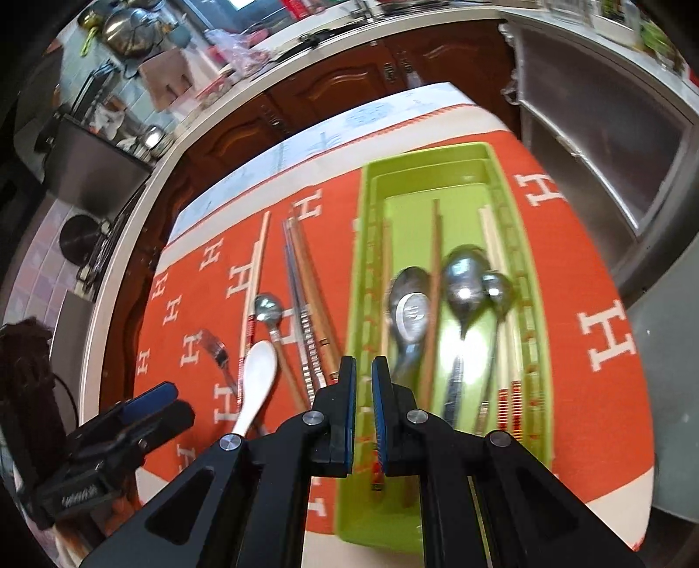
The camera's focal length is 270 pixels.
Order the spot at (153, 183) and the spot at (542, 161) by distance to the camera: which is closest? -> Closer: the spot at (153, 183)
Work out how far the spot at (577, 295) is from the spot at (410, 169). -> roughly 18.3 cm
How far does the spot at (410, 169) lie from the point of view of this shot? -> Around 22.9 cm.
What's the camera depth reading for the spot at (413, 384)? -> Depth: 17.9 cm.
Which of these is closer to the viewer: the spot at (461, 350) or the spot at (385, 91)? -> I'd say the spot at (461, 350).
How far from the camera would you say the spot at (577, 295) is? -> 15.5 cm or so.
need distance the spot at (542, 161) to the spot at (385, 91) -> I'd say 55.4 cm.
